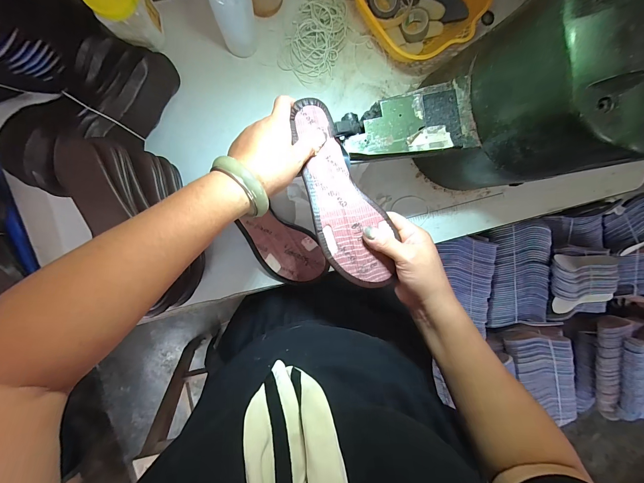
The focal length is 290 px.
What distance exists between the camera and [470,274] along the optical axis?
42.82 inches

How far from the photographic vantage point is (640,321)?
1.21 metres

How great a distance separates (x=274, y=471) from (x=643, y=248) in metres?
1.63

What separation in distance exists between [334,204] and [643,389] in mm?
1566

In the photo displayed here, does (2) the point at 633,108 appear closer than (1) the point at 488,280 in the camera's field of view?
Yes

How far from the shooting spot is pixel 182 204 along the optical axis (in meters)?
0.25

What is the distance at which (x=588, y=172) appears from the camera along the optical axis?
1.935ft

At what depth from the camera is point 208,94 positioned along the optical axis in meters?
0.51

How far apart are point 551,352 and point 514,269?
339mm

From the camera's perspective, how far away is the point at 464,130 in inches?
14.75

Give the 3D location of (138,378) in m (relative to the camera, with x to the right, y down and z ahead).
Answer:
(-0.841, 0.626, 1.335)

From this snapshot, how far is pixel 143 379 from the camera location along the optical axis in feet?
4.39

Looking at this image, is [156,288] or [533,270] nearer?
[156,288]

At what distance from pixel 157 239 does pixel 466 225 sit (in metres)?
0.54

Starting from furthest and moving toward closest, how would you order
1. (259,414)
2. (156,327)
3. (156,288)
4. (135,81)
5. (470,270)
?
1. (156,327)
2. (470,270)
3. (135,81)
4. (156,288)
5. (259,414)

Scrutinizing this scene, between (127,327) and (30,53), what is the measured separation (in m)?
0.44

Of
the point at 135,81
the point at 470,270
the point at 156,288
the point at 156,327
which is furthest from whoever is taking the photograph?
the point at 156,327

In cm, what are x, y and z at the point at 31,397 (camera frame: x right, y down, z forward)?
(-18.2, 9.8, 18.3)

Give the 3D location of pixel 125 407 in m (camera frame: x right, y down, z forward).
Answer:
(-0.899, 0.761, 1.336)

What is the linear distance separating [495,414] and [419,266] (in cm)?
17.0

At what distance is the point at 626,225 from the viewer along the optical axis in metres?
1.16

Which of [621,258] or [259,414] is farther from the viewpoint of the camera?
[621,258]

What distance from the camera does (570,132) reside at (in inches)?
10.93
